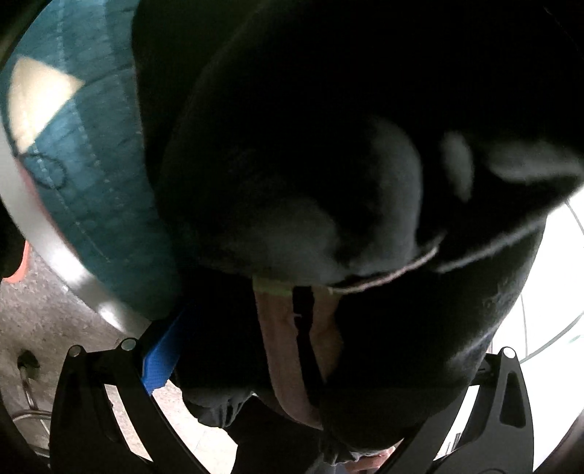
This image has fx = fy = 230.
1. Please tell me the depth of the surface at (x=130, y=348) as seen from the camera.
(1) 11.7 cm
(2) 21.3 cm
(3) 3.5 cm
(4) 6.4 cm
(4) 6.4 cm
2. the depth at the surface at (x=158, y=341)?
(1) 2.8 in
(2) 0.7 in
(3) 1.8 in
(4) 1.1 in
(1) 2.8 in
